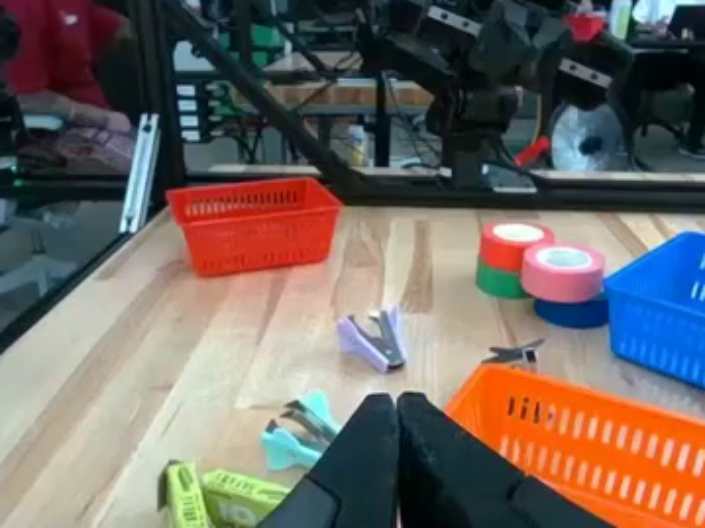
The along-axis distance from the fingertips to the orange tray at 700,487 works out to 156 mm.
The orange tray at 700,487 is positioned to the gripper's right.
